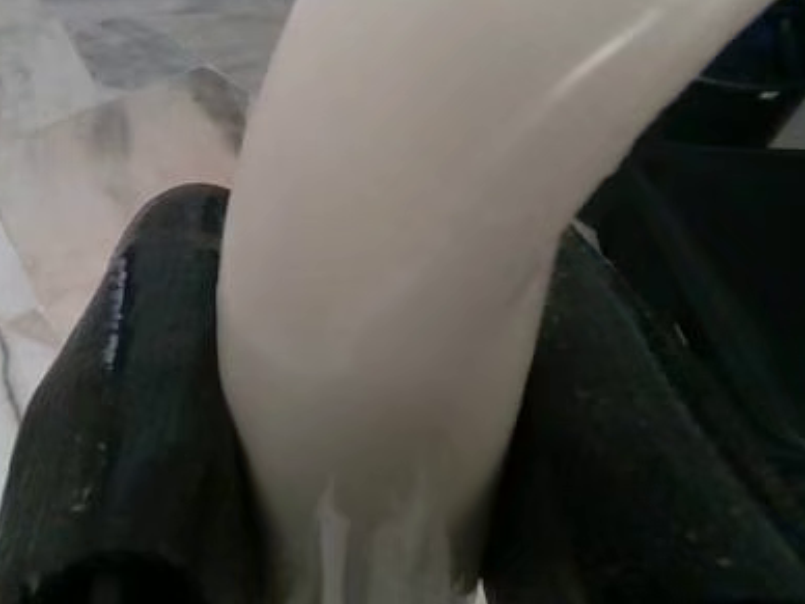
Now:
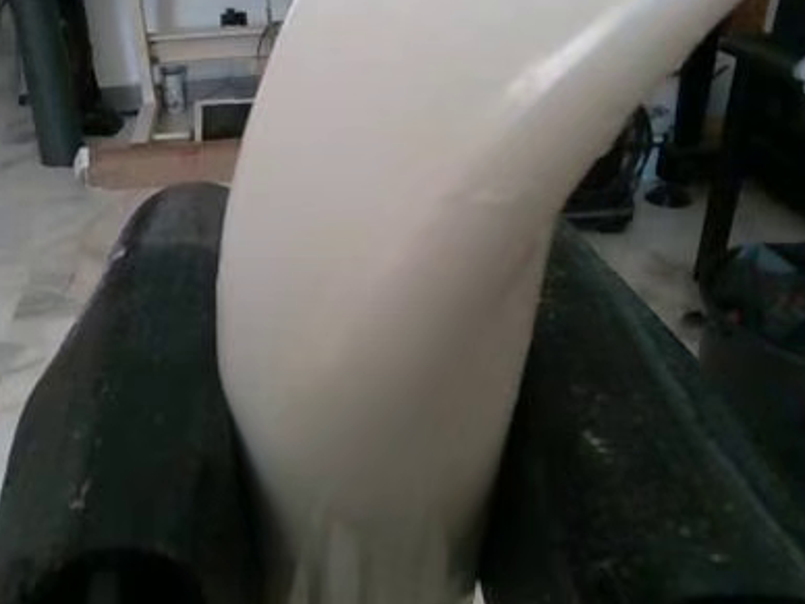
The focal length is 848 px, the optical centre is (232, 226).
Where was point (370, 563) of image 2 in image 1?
on the gripper
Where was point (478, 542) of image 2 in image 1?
on the gripper
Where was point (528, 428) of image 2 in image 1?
on the gripper
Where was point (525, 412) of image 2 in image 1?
on the gripper
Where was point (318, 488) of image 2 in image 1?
on the gripper
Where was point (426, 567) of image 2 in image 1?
on the gripper
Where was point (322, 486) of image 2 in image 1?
on the gripper
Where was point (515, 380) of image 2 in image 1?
on the gripper
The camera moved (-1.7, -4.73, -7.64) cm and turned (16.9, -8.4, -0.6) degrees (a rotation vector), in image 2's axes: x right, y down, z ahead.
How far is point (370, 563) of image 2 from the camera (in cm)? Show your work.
Same point in image 1: it moves with the camera, so can't triangulate
Depth by eye ~ 6.2 cm
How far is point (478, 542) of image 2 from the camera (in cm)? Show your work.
Same point in image 1: it moves with the camera, so can't triangulate
Depth by eye ~ 6.6 cm
